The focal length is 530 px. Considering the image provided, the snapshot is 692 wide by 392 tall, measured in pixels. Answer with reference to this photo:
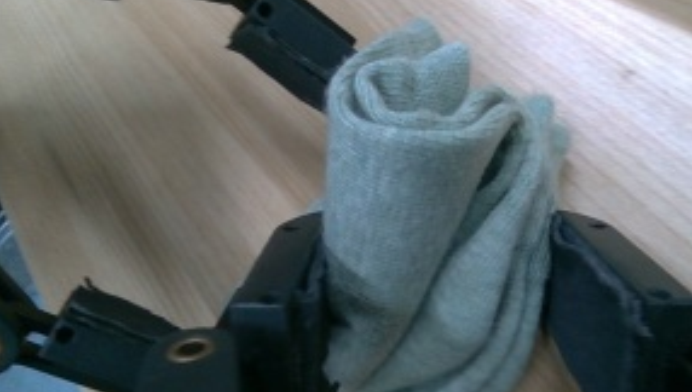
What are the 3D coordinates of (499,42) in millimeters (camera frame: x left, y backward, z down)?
(-39, -133, -39)

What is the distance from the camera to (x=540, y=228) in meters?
0.087

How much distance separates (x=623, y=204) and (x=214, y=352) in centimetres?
8.6

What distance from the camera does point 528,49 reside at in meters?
0.128

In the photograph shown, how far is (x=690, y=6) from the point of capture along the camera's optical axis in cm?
11.3

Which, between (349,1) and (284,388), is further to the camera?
(349,1)

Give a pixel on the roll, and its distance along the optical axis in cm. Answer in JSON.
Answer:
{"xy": [431, 228], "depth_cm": 7.5}

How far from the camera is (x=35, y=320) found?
3.63 inches

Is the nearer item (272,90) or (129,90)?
(272,90)

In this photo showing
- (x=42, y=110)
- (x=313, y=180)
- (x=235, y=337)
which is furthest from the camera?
(x=42, y=110)

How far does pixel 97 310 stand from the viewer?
88 millimetres

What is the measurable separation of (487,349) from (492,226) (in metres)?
0.021

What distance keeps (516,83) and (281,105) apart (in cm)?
6.9

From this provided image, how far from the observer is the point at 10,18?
258mm

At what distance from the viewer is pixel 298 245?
8.2 centimetres

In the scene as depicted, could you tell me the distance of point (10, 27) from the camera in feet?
0.834

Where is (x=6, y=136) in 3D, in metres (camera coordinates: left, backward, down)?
(0.136, -0.225, -0.024)
